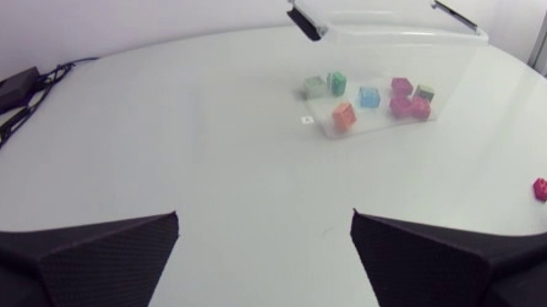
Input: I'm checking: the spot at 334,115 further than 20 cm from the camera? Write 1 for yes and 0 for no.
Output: 1
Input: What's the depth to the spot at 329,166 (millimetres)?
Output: 371 mm
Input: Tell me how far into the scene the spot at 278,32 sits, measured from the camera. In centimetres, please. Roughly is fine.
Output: 66 cm
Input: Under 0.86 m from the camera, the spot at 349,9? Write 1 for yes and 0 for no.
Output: 1
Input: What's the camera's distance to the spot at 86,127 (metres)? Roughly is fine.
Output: 0.43 m
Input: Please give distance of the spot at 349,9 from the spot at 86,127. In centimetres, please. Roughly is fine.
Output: 51 cm
